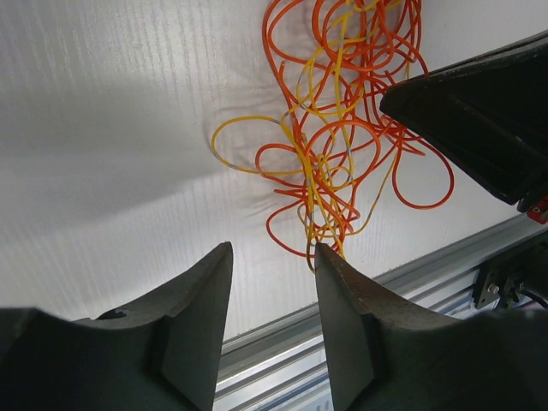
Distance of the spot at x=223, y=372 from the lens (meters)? 0.263 meters
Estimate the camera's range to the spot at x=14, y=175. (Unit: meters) 0.145 meters
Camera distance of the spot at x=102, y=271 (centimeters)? 18.1 centimeters
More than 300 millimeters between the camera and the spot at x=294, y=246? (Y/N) N
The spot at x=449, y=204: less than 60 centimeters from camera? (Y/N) Y
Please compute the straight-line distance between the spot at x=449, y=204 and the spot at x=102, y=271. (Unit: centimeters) 28.5 centimeters
